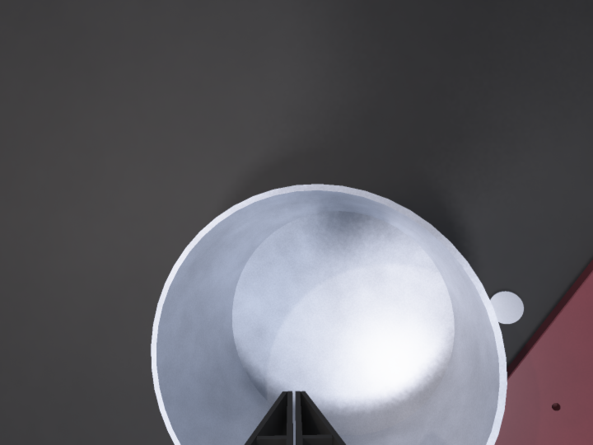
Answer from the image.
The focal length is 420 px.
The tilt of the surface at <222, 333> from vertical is 7°.
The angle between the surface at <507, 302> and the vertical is 90°.
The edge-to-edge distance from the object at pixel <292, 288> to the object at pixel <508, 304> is 1.8 cm.
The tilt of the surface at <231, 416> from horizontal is 86°.
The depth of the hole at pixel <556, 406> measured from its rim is 0.5 cm.
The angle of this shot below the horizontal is 77°.
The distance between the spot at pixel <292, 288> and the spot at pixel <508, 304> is 13.0 cm.
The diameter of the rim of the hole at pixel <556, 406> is 0.4 cm.
